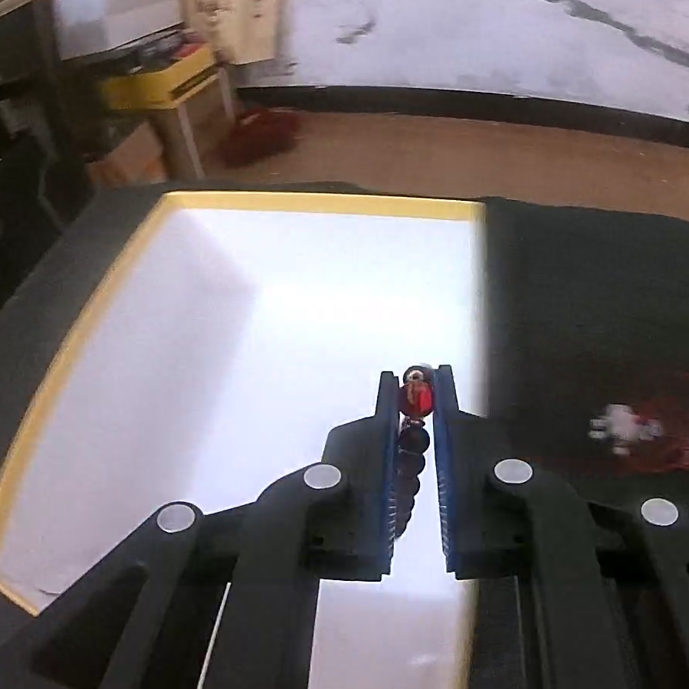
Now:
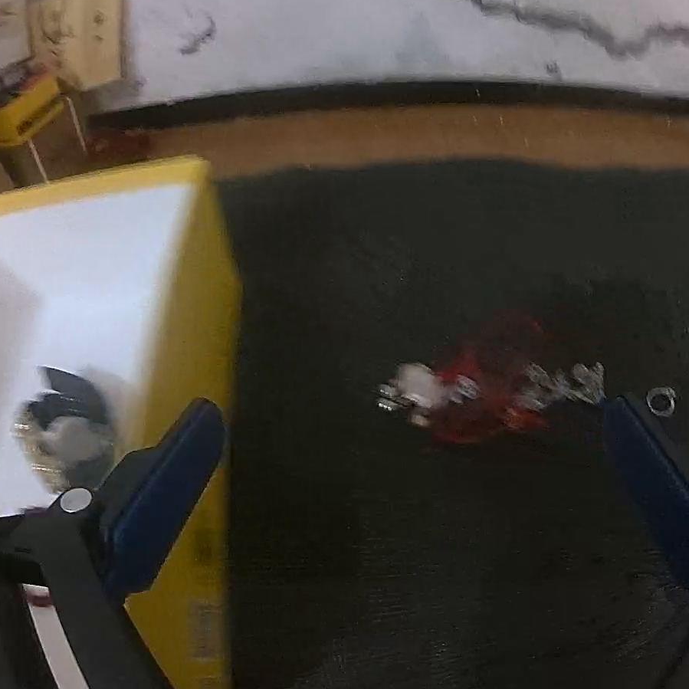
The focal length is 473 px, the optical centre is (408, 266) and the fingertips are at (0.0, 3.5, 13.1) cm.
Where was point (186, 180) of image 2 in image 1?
[469, 219]
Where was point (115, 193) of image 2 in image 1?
[375, 214]
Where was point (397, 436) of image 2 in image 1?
[601, 462]
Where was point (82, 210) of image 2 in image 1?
[329, 221]
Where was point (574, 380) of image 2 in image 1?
out of view
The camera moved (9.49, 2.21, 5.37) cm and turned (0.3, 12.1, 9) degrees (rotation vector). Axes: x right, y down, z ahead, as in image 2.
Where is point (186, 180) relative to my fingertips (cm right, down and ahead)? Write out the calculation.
Same point in image 1: (469, 219)
Lens distortion: too large to triangulate
Estimated depth ~ 25.9 cm
Right of the camera ~ -13.4 cm
Down from the camera ~ -5.2 cm
Offset = (right, down, depth) - fingertips = (-13.4, -5.2, 25.9) - (0.0, 3.5, 13.1) = (-13.4, -8.7, 12.8) cm
Between the fingers? no
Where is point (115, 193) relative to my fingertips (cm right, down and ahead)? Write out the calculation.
Same point in image 1: (375, 214)
Lens distortion: too large to triangulate
Estimated depth ~ 25.9 cm
Right of the camera ~ -18.9 cm
Down from the camera ~ -4.7 cm
Offset = (right, down, depth) - fingertips = (-18.9, -4.7, 25.9) - (0.0, 3.5, 13.1) = (-18.9, -8.2, 12.8) cm
Between the fingers? no
